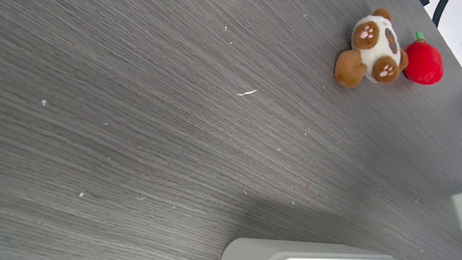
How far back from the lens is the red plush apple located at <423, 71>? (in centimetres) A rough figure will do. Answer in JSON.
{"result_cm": 38}
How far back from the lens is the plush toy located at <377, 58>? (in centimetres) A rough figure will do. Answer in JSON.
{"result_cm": 30}
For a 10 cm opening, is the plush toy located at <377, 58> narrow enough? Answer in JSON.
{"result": true}
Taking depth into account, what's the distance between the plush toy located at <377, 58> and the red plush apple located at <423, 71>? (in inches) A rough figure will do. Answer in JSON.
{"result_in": 5}
